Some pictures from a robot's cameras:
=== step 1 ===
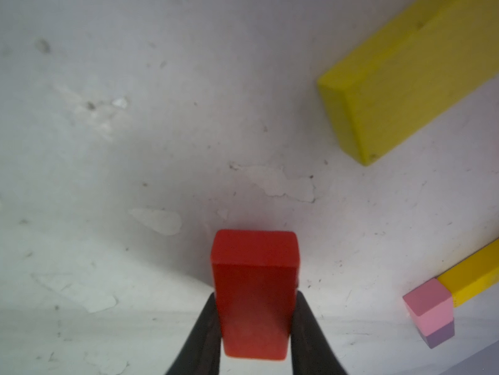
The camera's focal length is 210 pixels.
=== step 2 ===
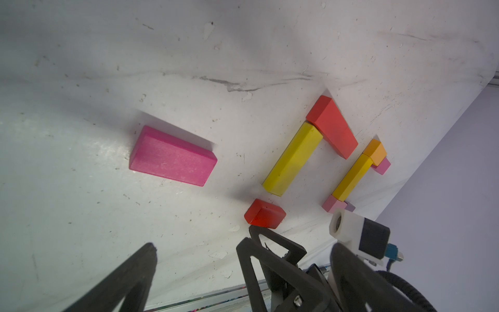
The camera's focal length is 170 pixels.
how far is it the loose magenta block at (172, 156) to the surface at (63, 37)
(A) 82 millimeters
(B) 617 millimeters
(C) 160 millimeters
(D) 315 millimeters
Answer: A
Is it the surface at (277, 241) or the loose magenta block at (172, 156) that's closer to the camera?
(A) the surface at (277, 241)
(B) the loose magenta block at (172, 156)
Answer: B
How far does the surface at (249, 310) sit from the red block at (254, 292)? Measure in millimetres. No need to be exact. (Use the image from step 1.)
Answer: 10 millimeters
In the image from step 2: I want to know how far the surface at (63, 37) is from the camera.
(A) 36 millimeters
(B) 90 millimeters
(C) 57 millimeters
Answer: B
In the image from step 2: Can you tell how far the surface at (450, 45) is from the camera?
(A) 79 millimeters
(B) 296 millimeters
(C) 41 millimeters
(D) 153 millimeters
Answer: B
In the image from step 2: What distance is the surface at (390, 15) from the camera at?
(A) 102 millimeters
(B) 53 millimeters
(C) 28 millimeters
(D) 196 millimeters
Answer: D
